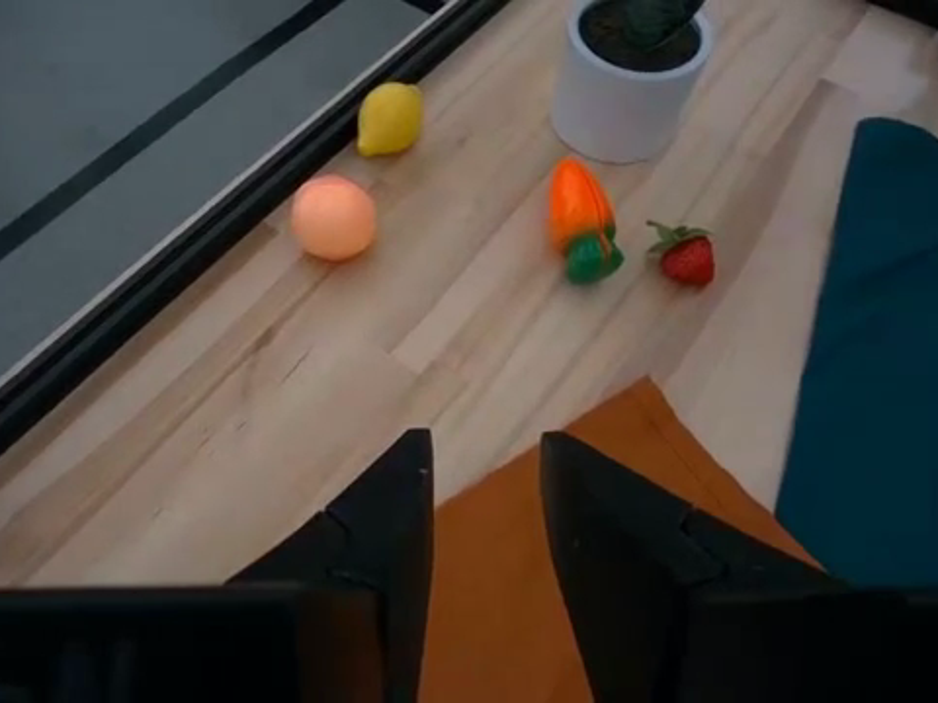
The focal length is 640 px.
[request] Claim one: the yellow lemon sits left of the red strawberry located at [686, 254]. Claim two: the yellow lemon sits right of the red strawberry located at [686, 254]. Which claim is true, the first claim or the second claim?
[reply] the first claim
[request] To reach the yellow lemon starting at the orange carrot, which would be the wrong way to move in the image, right or left?
[reply] right
[request] To push the peach ball toward the red strawberry located at [686, 254], which side of the peach ball does my hand go on, left or right, from the camera's view?
[reply] left
[request] In the camera's view, shifting the gripper which way, left or right, would widen the sideways gap to the orange carrot?
[reply] left
